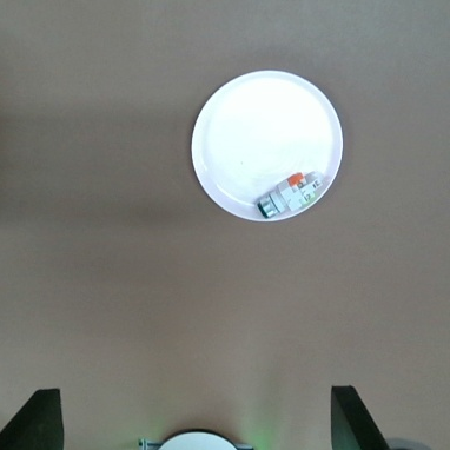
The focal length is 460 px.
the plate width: 7 inches
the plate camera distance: 22 inches
